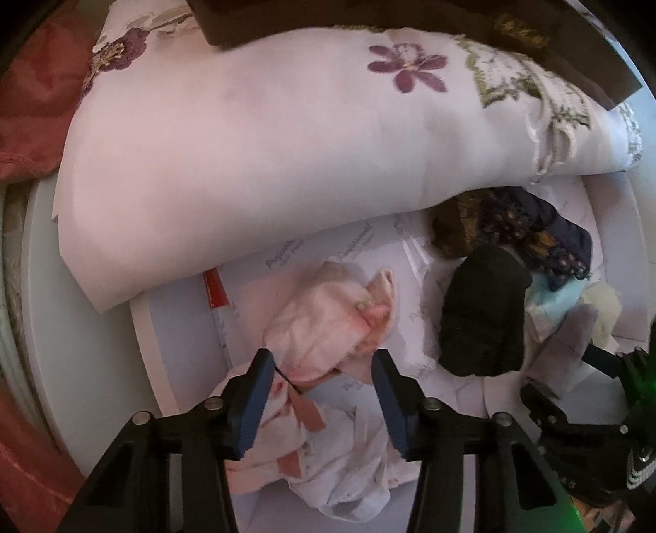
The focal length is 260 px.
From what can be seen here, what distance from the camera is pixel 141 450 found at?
43 mm

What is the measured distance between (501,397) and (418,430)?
15.3 centimetres

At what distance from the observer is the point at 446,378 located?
155 millimetres

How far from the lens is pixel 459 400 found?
153 millimetres

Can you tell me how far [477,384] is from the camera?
0.155 m

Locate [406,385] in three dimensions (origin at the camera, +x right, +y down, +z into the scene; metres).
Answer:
(0.029, 0.044, 0.084)

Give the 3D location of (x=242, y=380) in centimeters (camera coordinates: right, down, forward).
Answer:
(-3.2, 4.3, 8.6)

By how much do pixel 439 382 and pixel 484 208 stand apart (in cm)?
11.9

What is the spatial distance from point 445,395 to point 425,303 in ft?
0.237

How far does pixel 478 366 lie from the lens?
0.431 feet

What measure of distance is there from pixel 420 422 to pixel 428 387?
0.103m

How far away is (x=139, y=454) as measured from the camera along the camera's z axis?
0.041 metres

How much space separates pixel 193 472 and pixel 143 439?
2.2 cm

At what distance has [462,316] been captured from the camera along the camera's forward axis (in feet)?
0.452

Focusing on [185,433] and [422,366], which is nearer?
[185,433]

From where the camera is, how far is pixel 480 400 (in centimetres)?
15.4

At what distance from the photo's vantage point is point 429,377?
155mm

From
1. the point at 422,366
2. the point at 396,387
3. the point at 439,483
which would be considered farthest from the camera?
the point at 422,366

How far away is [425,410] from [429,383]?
10.1cm

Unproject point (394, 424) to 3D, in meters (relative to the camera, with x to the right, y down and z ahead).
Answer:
(0.023, 0.054, 0.073)

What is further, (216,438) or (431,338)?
(431,338)

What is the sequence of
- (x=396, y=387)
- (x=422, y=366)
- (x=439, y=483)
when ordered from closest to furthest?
(x=439, y=483) < (x=396, y=387) < (x=422, y=366)

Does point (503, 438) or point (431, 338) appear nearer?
point (503, 438)
